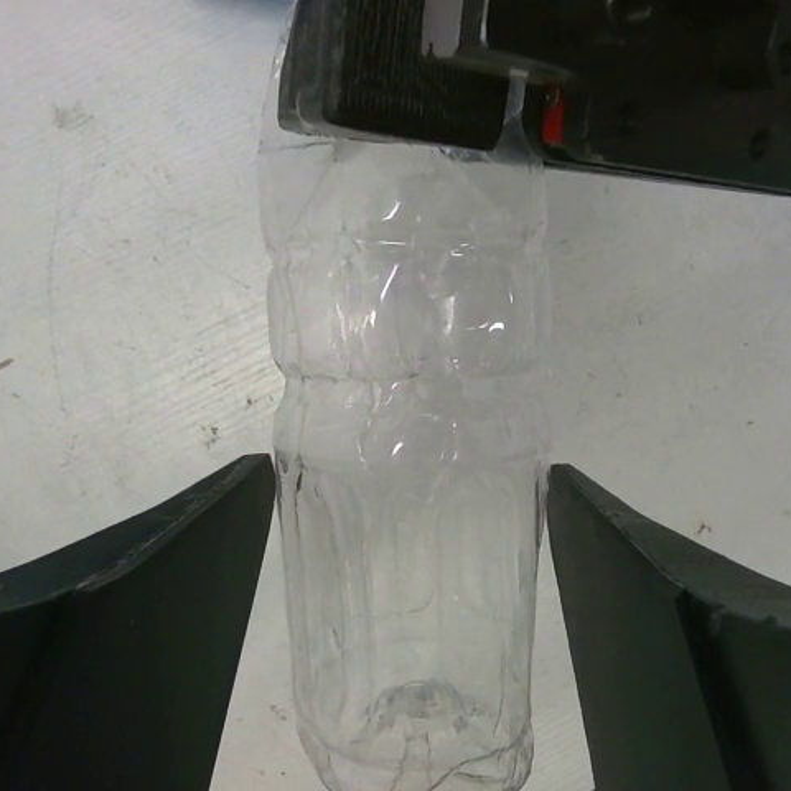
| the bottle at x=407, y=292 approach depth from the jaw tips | 2 cm |
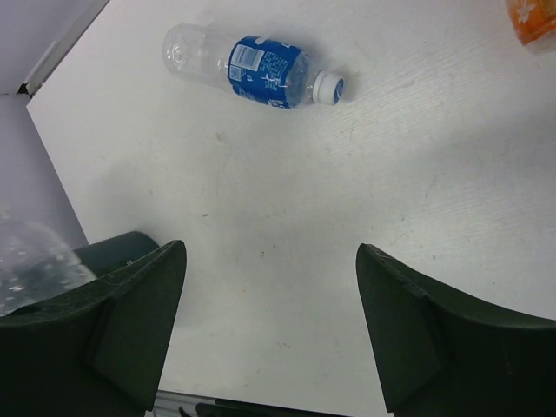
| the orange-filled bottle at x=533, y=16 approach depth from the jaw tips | 16 cm |
